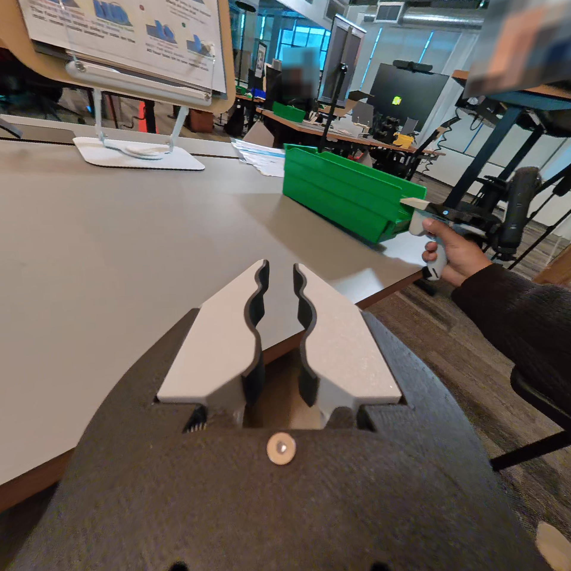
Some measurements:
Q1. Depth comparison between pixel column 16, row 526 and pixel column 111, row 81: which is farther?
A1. pixel column 111, row 81

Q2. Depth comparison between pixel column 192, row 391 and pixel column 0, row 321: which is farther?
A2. pixel column 0, row 321

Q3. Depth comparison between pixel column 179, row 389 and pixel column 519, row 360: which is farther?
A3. pixel column 519, row 360

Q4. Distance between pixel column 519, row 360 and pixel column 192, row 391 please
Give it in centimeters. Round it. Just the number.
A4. 45

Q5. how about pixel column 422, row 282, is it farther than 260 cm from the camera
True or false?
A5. false

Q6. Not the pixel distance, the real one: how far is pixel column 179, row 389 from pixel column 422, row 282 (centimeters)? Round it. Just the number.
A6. 213

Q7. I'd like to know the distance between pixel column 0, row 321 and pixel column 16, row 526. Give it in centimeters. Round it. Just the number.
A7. 14

